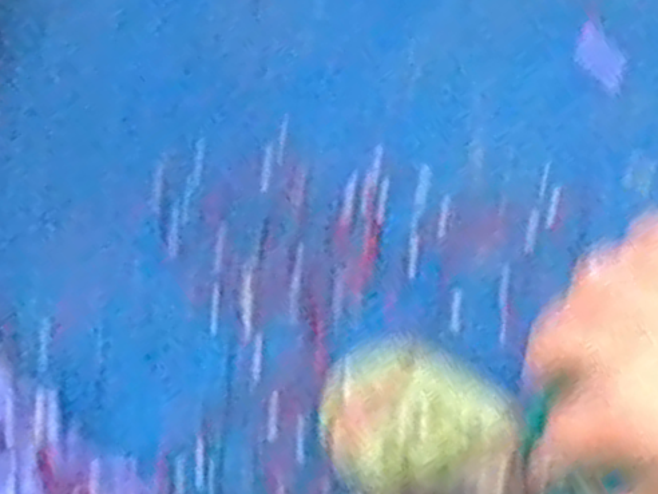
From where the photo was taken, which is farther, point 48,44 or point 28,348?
point 48,44

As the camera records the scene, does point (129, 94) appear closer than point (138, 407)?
No

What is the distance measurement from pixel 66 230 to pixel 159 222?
74mm

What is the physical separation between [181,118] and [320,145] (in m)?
0.12

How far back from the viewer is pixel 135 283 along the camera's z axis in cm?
82.4

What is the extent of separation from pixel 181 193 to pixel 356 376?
0.22 meters

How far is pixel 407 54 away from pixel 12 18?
33.3 centimetres

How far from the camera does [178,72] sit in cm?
89.5

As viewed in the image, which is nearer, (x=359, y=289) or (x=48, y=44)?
(x=359, y=289)

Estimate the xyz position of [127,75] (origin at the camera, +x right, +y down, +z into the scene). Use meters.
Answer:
(-0.175, -0.150, 0.905)

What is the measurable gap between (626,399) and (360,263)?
0.51 metres

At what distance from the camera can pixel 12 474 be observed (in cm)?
76.1

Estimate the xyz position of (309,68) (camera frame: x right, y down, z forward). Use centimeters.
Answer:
(-1.7, -15.2, 87.3)

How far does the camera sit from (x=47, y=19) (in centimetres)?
89.7

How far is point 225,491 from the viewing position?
0.78 m

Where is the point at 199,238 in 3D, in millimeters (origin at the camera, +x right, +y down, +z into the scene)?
(-103, -7, 836)

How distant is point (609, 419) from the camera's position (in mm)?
311

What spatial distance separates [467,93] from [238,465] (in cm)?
35.0

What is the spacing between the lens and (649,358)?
306mm

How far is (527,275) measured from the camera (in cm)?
79.7

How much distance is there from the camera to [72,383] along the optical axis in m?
0.79
